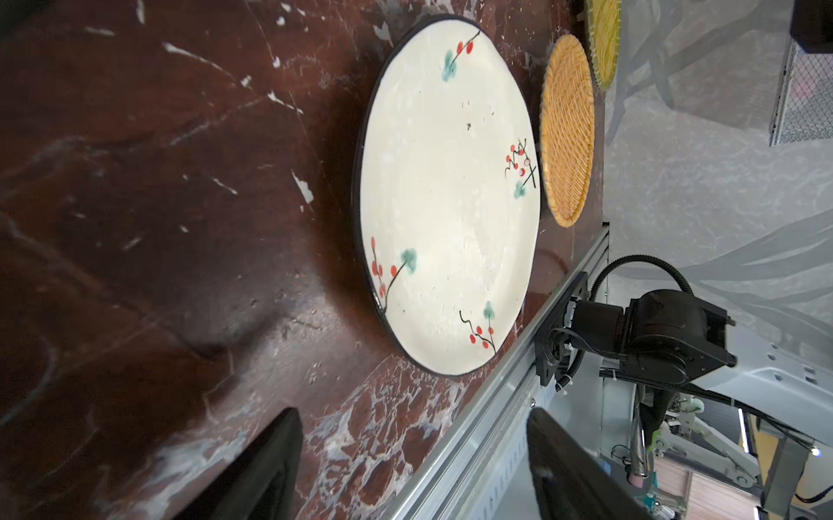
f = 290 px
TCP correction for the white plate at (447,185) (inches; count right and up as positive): [0.8, 1.7]
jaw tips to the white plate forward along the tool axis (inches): 4.7
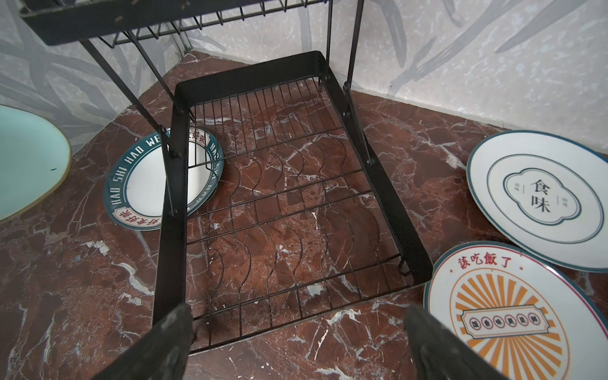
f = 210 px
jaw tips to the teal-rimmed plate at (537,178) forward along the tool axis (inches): 9.1
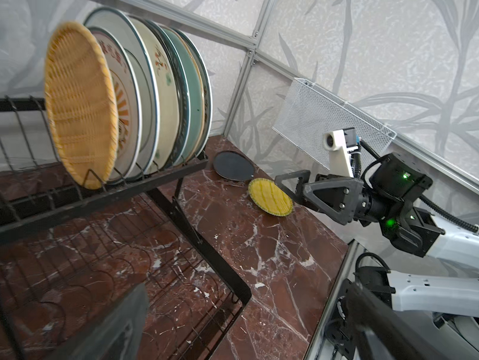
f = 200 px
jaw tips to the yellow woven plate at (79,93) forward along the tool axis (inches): 8.3
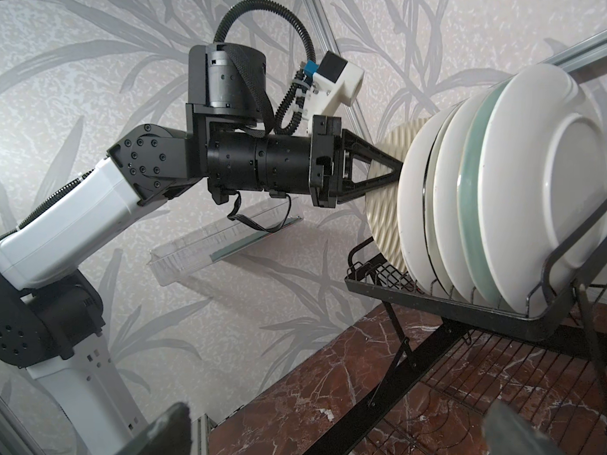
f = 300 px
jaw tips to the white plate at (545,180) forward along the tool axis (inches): 5.7
